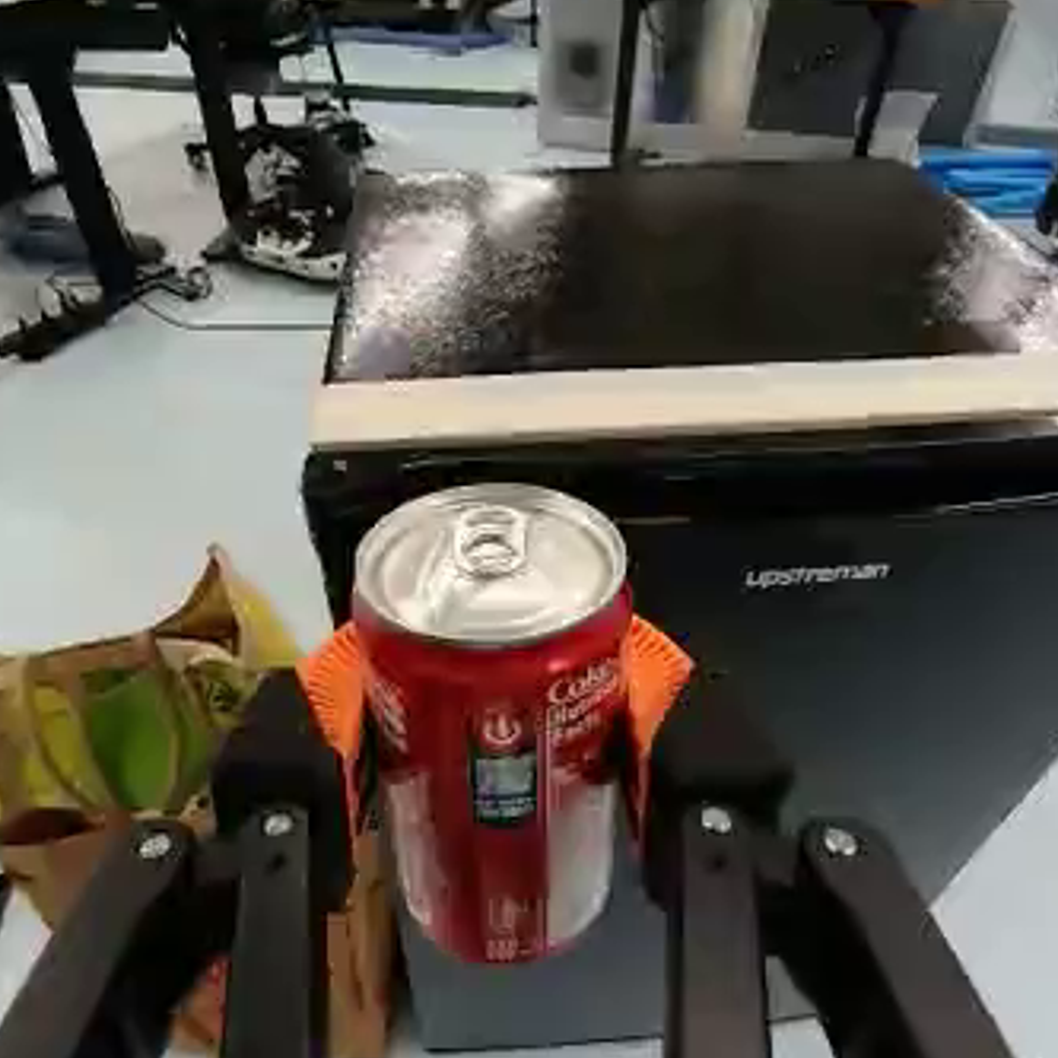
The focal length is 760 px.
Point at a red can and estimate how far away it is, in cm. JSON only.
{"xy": [494, 598], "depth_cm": 15.5}
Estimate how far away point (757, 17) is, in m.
2.819
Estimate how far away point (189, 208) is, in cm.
286.9
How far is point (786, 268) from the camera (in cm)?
48.5
